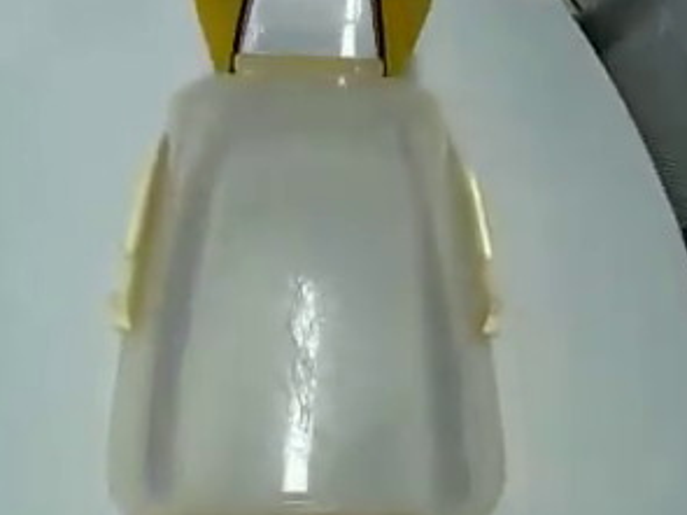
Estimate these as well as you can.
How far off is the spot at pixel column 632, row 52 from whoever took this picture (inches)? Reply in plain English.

That's 13.9 inches.

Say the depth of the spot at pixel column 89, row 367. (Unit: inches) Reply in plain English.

6.4 inches from the camera.

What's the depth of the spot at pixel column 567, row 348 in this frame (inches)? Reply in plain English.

I'd estimate 7.2 inches.

